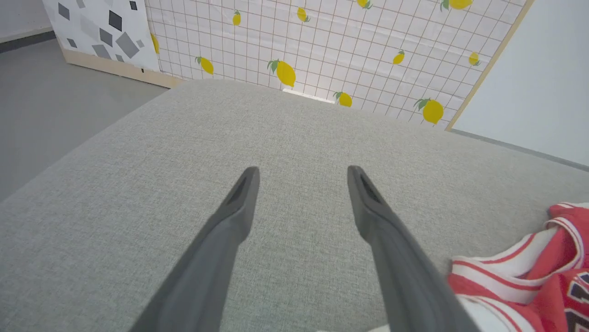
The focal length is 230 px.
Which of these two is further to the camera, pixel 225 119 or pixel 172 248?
pixel 225 119

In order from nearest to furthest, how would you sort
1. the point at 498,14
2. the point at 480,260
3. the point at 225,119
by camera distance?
the point at 480,260, the point at 225,119, the point at 498,14

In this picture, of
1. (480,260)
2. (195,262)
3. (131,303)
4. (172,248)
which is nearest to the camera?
(195,262)

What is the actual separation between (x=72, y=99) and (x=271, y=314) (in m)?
1.205

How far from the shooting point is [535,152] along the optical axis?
3.395 ft

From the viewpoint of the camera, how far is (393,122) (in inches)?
15.33

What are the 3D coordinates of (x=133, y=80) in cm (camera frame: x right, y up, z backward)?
(-77.5, 36.9, -106.1)

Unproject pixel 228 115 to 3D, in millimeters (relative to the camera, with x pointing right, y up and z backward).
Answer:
(-93, 58, -316)

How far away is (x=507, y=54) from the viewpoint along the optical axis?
2.736 feet

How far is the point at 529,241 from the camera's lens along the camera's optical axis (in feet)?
0.695

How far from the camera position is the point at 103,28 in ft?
2.993

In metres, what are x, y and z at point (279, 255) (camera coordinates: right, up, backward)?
(-0.012, -0.077, -0.174)

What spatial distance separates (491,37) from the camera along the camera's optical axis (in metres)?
0.672

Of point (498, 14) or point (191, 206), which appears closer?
point (191, 206)

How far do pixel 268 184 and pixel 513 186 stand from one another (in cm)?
32.3

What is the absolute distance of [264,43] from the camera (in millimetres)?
827

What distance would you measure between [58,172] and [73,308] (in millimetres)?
150

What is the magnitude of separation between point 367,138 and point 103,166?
1.041ft

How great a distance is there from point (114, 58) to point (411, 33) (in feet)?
4.076

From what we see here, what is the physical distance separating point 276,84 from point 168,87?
0.531 m

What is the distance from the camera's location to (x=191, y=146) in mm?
256

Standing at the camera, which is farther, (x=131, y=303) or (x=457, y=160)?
(x=457, y=160)

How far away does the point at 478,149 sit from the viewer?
357 mm
